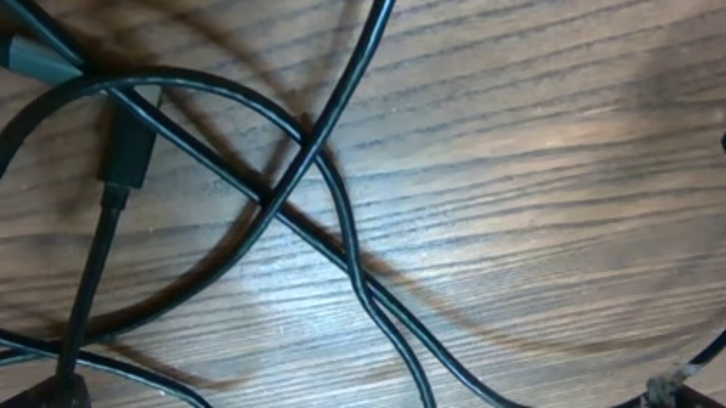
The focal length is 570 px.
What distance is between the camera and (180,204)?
174 millimetres

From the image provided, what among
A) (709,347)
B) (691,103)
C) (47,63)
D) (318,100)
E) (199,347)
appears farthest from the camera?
(709,347)

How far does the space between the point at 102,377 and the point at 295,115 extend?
124mm

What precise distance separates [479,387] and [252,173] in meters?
0.134

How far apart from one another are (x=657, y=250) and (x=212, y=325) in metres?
0.171

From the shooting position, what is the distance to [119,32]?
14.5 centimetres

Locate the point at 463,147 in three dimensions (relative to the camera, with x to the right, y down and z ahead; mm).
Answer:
(32, -18, 180)

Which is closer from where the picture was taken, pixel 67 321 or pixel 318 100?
pixel 318 100

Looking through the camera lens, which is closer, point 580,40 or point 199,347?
point 580,40

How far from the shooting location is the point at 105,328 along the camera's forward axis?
19.4cm

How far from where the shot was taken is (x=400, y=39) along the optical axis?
0.518 ft

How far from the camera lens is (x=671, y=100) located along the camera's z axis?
0.599 feet

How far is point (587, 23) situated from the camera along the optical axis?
0.164 metres

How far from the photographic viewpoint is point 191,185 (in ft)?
0.563

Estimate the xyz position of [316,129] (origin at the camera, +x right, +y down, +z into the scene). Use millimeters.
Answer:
(-13, -21, 160)

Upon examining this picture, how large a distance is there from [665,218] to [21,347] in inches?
9.06

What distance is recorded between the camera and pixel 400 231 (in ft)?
0.634

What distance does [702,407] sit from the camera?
0.078 metres

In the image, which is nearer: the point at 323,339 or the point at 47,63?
the point at 47,63

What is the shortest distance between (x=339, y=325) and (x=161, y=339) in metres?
0.064

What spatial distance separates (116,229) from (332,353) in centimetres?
9.5

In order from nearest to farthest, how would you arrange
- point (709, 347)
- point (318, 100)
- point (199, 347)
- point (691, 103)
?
point (318, 100) < point (691, 103) < point (199, 347) < point (709, 347)

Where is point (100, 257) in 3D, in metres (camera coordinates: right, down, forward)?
(-0.078, 0.016, 0.169)
